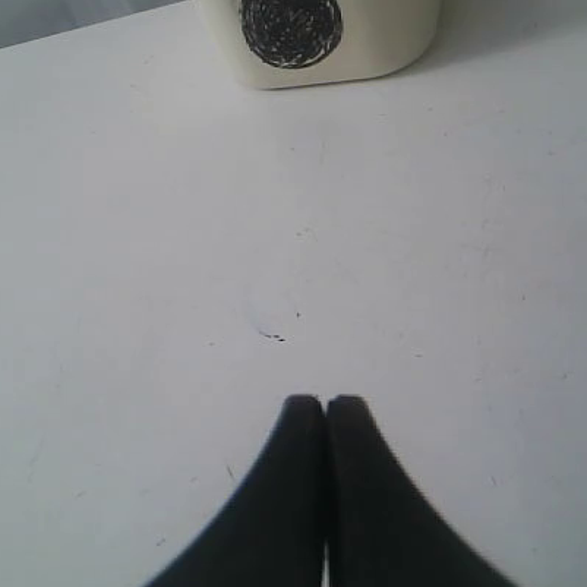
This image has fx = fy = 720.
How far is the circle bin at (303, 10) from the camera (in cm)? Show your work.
True span ≈ 15.5 cm
Edge pixels: (201, 12), (438, 12)
Span in the image = 438 - 201 = 237 px
Depth = focal length × true span / span in the image = 720 × 15.5 / 237 = 47.1 cm
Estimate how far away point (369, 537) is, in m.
0.076
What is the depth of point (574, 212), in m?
0.343
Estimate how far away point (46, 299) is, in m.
0.388
